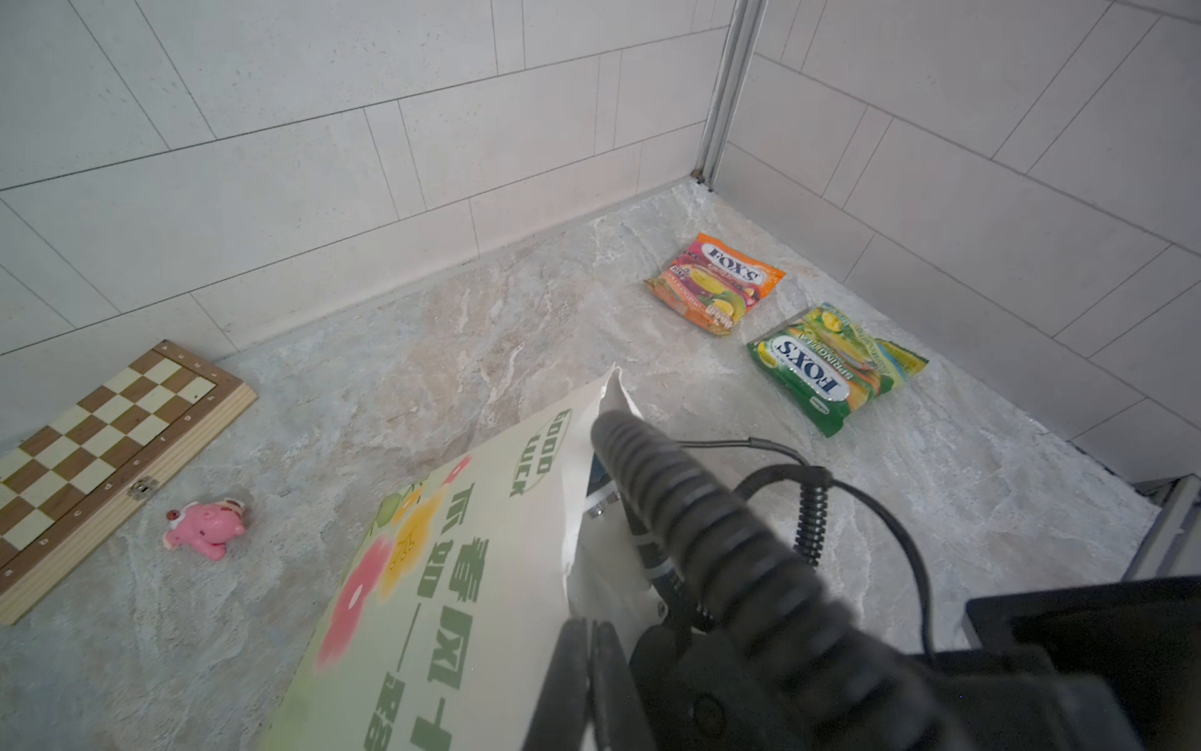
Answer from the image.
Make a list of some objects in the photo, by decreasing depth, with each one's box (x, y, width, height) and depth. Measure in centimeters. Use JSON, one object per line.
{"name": "orange candy bag", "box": [645, 233, 140, 102], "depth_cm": 54.7}
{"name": "green candy bag", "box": [747, 303, 181, 134], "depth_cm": 47.6}
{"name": "pink toy", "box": [163, 498, 82, 63], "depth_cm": 35.6}

